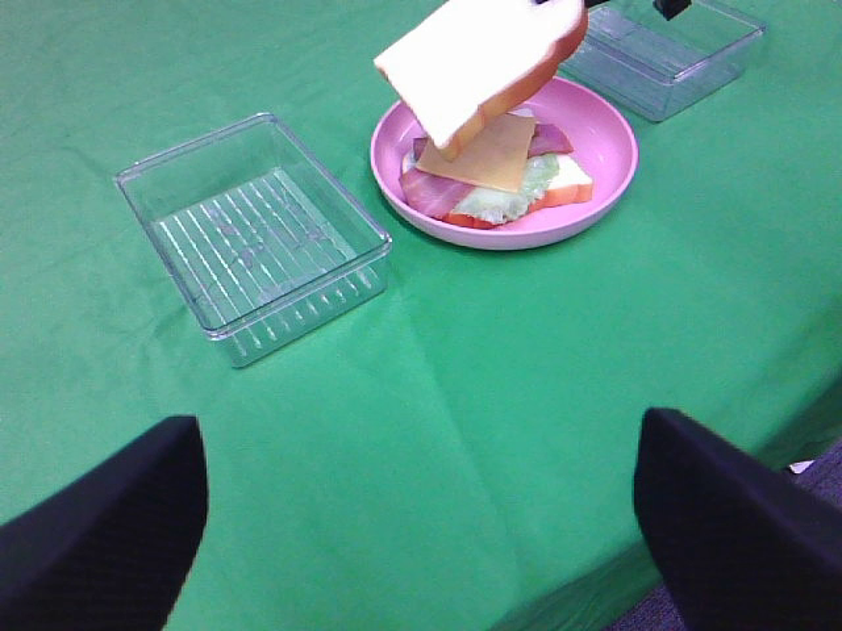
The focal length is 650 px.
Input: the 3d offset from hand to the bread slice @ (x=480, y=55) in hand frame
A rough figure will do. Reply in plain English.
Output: Expressed in the hand's own frame, the displacement to the bread slice @ (x=480, y=55) is 4cm to the right, 6cm up and 33cm forward.
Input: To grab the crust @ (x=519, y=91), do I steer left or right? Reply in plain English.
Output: To line up with the crust @ (x=519, y=91), the gripper must shift right.
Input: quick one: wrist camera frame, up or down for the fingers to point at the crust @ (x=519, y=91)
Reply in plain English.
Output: In the camera picture, the jaws need to travel toward the crust @ (x=519, y=91) by going up.
